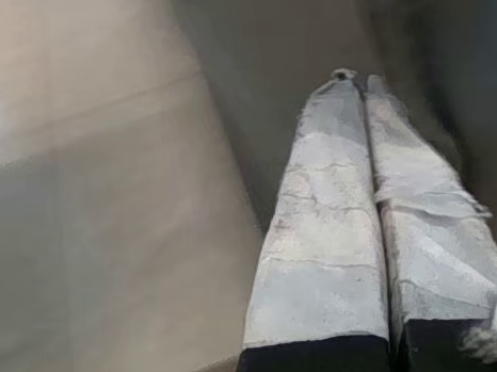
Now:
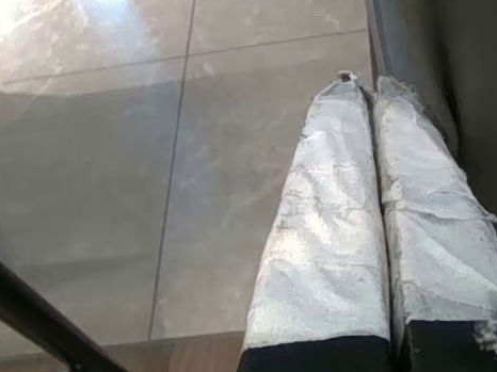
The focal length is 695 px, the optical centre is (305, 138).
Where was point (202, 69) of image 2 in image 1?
[69, 134]
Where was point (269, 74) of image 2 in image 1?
[138, 124]
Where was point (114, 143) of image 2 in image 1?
out of view
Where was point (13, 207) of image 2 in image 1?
out of view
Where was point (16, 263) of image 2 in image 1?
out of view
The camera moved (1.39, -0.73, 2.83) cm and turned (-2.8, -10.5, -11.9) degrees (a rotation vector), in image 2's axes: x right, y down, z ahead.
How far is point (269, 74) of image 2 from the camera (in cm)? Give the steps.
Same point in image 1: (138, 124)
Lens distortion: small
Corrected for the turn = (138, 124) rotated by (2.8, 10.5, 11.9) degrees = (277, 71)
Parallax in x = 277 - 269 = 8 px, too small to triangulate
Depth by eye ≈ 132.9 cm
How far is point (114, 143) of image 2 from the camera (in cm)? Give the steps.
Same point in image 1: out of view, so can't triangulate
Depth by eye ≈ 125.2 cm
